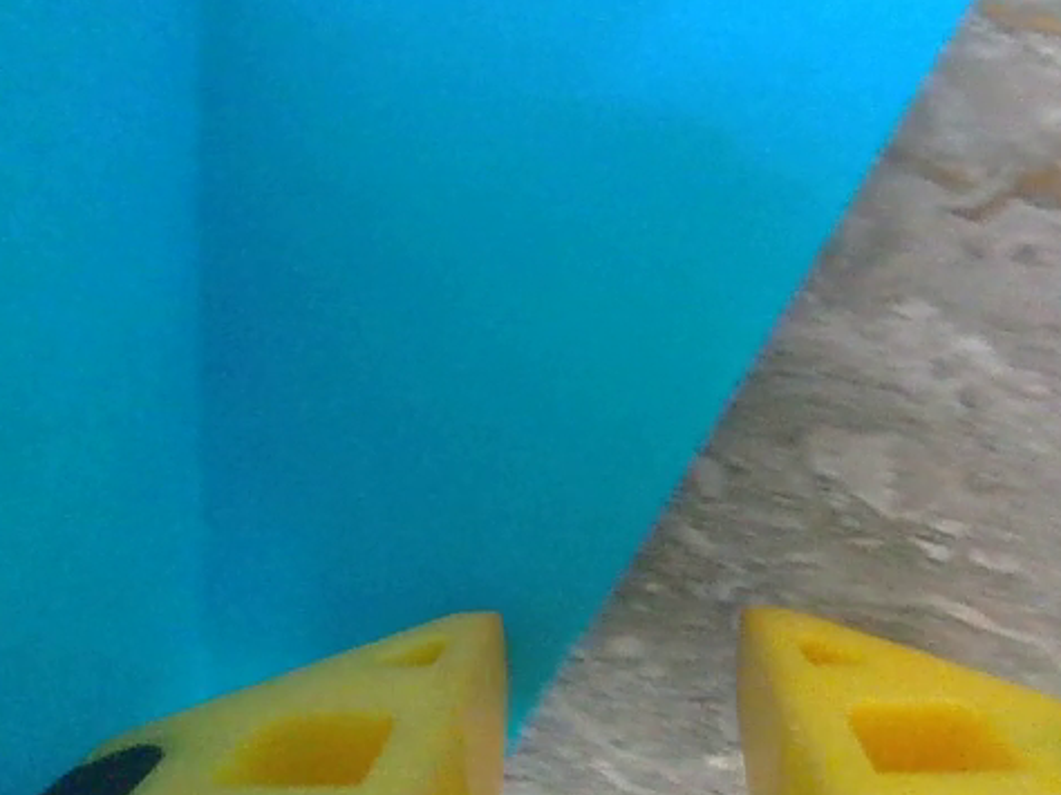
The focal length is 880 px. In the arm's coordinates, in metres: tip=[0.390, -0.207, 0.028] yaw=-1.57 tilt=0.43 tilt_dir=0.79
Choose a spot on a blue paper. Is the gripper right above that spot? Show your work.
Blue paper: pixel (357, 204)
Where the gripper would land: (638, 624)
Error right in the image ≈ -0.027 m
Error up in the image ≈ 0.047 m
Image right, in the arm's axes = (cos(yaw), sin(yaw)) = (cos(-1.57), sin(-1.57)) = (0.001, -1.000)
Image up, in the arm's axes = (-sin(yaw), cos(yaw)) = (1.000, 0.001)
Move = error right · image right + error up · image up = -0.027 · (0.001, -1.000) + 0.047 · (1.000, 0.001) = (0.047, 0.027) m
Goal = tip + move = (0.390, -0.207) + (0.047, 0.027) = (0.437, -0.180) m
Length of the move = √(0.047² + 0.027²) = 0.054 m
Lined up (within 0.02 m)? 0.054 ≥ 0.02, so no
